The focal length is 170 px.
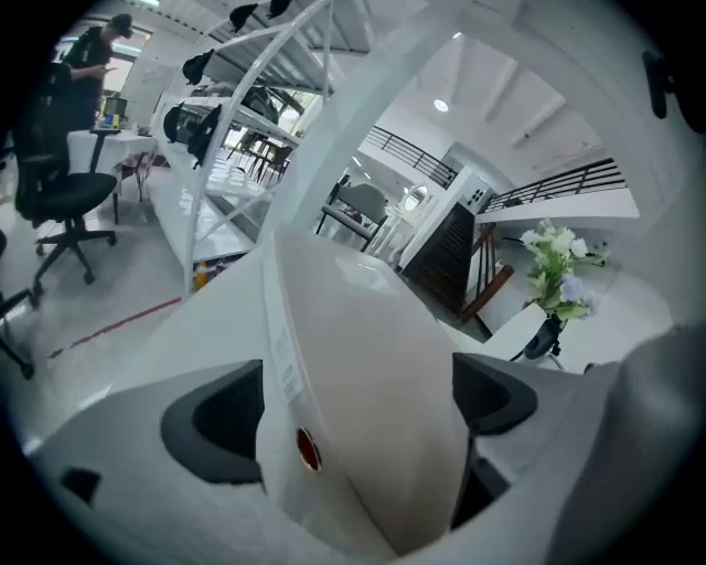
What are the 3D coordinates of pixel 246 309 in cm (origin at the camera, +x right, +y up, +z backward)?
(-11.1, -3.0, -14.8)

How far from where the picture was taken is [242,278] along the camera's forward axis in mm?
172

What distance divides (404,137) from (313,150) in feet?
22.268

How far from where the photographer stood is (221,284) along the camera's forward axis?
0.149 metres

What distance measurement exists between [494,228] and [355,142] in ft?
14.763

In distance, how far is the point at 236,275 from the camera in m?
0.170

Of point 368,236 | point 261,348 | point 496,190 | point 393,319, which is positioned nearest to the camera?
point 261,348

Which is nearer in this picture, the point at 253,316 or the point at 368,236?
the point at 253,316

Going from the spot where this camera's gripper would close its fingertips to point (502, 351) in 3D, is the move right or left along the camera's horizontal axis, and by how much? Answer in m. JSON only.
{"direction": "right", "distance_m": 0.321}

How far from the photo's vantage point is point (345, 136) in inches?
28.77

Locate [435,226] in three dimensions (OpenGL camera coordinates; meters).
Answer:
(1.181, 0.799, -2.337)

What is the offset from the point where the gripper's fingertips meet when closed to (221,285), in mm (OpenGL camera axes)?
(-152, 47, -38)

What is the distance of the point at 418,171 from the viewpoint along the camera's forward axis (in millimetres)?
5317

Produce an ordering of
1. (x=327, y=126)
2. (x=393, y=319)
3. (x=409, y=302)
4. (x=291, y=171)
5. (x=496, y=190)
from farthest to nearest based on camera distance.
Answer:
(x=496, y=190), (x=291, y=171), (x=327, y=126), (x=409, y=302), (x=393, y=319)

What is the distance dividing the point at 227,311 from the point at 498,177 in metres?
8.474

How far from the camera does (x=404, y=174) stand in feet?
17.886

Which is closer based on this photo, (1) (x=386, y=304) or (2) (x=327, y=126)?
(1) (x=386, y=304)

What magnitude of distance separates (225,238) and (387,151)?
6611 millimetres

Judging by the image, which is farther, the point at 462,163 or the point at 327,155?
the point at 462,163

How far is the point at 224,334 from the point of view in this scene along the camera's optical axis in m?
0.115

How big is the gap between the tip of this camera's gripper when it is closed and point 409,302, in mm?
157

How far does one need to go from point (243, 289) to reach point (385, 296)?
0.172 metres

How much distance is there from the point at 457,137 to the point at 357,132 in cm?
731.4

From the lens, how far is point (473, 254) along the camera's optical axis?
12.557ft

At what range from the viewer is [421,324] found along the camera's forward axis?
213 mm

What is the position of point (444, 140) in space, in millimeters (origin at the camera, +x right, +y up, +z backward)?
(3395, 5445, -4969)
